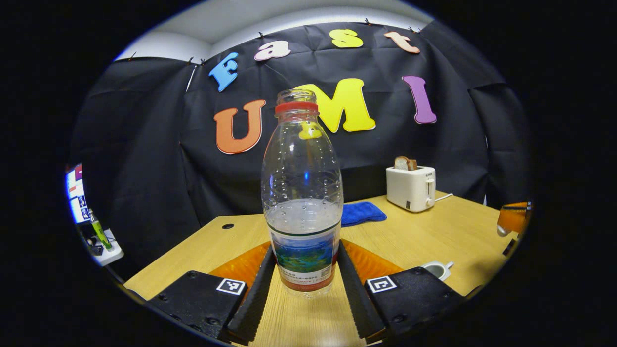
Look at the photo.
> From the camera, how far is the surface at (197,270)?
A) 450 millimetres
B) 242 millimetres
B) 242 millimetres
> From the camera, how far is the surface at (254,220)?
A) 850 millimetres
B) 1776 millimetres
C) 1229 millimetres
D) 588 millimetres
D) 588 millimetres
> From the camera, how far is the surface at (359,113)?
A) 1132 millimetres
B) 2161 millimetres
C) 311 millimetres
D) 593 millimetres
D) 593 millimetres
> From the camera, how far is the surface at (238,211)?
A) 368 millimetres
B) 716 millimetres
B) 716 millimetres
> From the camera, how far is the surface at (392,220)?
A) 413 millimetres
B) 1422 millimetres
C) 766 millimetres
A) 413 millimetres
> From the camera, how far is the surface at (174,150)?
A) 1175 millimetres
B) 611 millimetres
B) 611 millimetres
